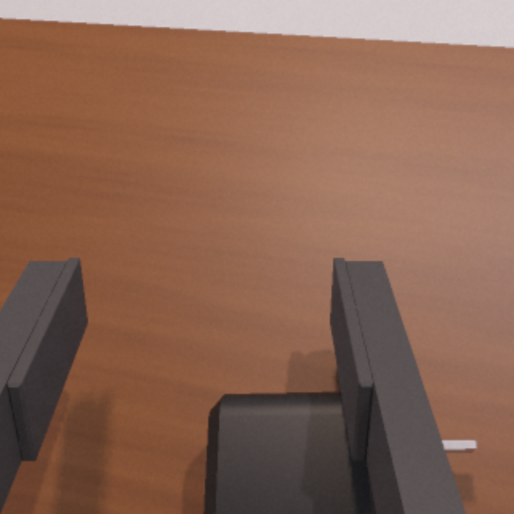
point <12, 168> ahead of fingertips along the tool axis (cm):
6
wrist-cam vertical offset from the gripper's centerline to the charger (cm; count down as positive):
+2
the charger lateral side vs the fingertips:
right
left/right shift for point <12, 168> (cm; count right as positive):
-6
